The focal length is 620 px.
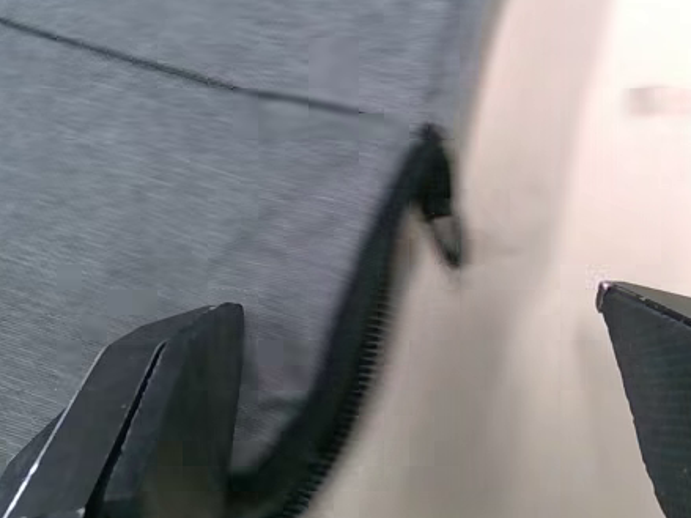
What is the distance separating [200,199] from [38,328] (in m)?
0.035

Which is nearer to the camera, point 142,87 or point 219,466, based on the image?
point 219,466

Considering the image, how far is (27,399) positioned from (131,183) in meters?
0.041

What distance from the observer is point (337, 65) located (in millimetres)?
120

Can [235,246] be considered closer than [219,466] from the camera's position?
No

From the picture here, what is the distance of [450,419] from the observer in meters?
0.119

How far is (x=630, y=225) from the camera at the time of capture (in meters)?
0.131

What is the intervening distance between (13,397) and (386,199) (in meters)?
0.071

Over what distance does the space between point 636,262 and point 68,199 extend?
11.4 cm

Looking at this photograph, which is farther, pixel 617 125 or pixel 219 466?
pixel 617 125

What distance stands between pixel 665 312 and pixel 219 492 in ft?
0.210

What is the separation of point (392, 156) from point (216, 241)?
0.115 feet

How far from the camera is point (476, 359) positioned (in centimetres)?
12.4

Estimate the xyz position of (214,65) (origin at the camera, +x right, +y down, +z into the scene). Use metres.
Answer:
(-0.026, -0.038, 0.123)

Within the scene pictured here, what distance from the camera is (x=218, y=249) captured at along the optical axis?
0.356 ft

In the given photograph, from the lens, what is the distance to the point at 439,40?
0.122m

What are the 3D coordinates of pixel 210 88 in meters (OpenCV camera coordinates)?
(-0.027, -0.033, 0.121)

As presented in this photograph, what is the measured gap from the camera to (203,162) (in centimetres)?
11.5

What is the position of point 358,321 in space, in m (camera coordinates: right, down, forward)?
(0.002, 0.011, 0.104)

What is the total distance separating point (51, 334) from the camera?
4.09 inches

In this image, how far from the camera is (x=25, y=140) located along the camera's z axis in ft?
0.393
